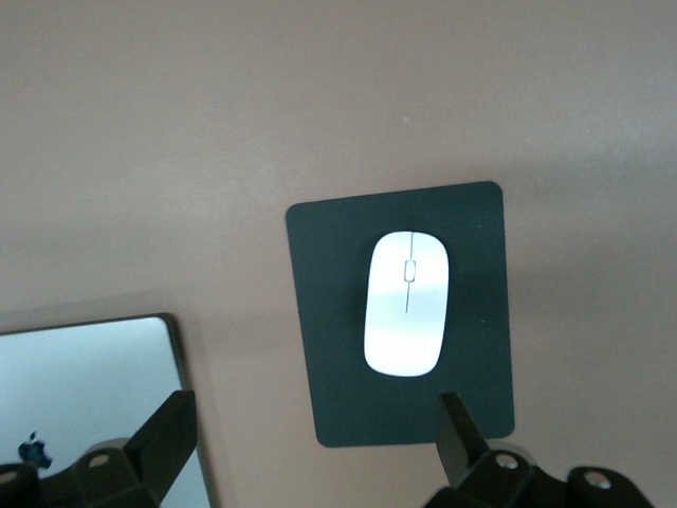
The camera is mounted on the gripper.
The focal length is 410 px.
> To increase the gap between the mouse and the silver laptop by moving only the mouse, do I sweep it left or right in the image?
right
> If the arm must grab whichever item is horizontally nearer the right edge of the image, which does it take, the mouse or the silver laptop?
the mouse
